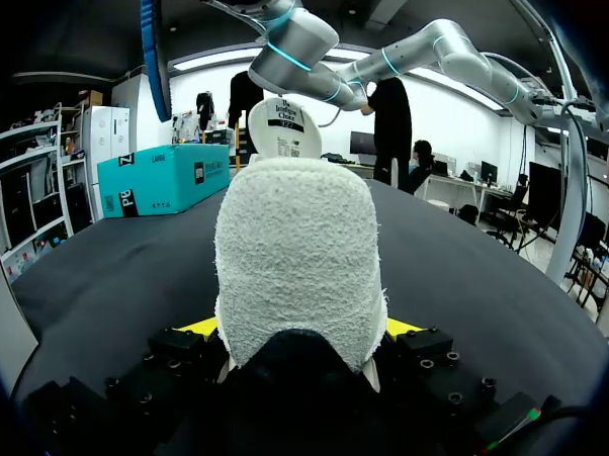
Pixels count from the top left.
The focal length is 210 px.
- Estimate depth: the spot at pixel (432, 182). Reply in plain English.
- It's roughly 3.1 meters from the lens.
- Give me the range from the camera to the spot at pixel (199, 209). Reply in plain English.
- Estimated at 0.4 meters.
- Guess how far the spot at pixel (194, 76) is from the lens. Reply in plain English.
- About 2.6 meters.
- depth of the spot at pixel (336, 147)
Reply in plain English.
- Close to 3.1 meters.
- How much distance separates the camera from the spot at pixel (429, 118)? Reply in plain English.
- The depth is 2.9 meters.
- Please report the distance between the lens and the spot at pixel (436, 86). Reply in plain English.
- It's roughly 2.7 meters from the lens.
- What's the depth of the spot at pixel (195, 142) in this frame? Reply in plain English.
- Roughly 2.9 meters.
